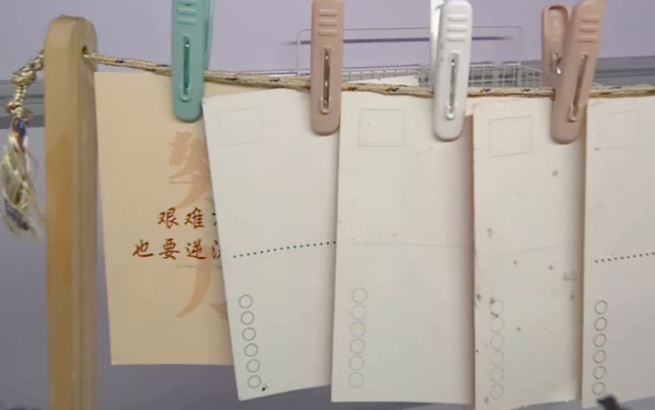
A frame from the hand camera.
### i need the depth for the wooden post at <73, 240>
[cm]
Approximately 22.8 centimeters.

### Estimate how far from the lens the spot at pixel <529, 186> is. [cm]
Approximately 24.2 centimeters.

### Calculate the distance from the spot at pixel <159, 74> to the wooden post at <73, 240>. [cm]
Approximately 7.1 centimeters.

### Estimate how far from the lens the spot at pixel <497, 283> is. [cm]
Approximately 25.4 centimeters.

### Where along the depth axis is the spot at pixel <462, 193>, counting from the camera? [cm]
Approximately 24.3 centimeters.

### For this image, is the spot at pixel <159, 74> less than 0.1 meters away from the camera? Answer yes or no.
No.

